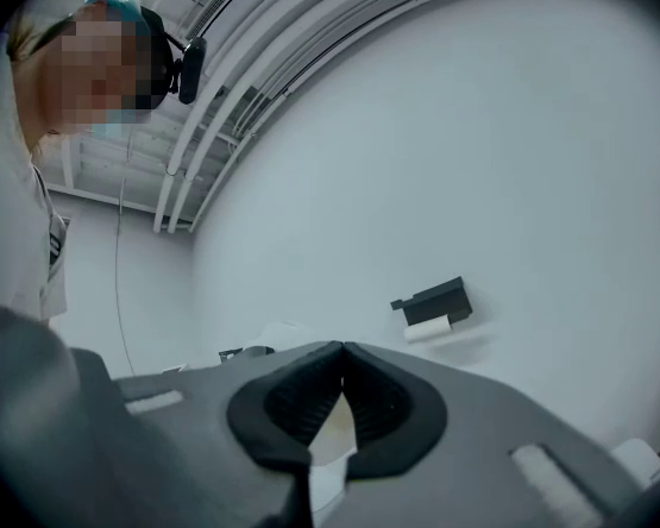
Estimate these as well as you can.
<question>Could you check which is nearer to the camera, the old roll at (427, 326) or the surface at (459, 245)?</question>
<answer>the old roll at (427, 326)</answer>
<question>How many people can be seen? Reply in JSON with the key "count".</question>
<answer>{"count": 1}</answer>
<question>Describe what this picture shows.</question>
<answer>A gripper with black jaws is seen close up in a pale room, with a person in a white top at the left and exposed pipes along the ceiling.</answer>
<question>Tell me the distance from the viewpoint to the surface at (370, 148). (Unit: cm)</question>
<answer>63.6 cm</answer>
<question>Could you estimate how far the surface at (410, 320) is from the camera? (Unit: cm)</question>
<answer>48.6 cm</answer>
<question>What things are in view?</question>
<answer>In view are a person, a grey and black gripper, a dark wall fixture with a white roll, a hanging cable and ceiling pipes.</answer>
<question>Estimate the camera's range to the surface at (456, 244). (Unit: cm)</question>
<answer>43.7 cm</answer>
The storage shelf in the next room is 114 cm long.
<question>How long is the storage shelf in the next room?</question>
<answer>The storage shelf in the next room is 114 cm long.</answer>
